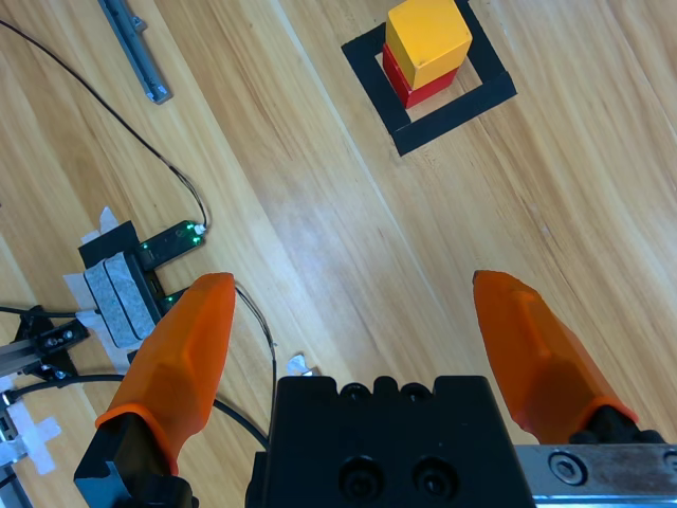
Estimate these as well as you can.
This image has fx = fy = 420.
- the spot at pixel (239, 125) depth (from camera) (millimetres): 345
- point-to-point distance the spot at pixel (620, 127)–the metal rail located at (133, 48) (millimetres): 393
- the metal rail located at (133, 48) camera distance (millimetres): 337
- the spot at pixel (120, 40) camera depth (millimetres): 336
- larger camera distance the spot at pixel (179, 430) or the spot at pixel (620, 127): spot at pixel (620, 127)
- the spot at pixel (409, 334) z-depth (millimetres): 341
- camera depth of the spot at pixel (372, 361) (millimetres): 345
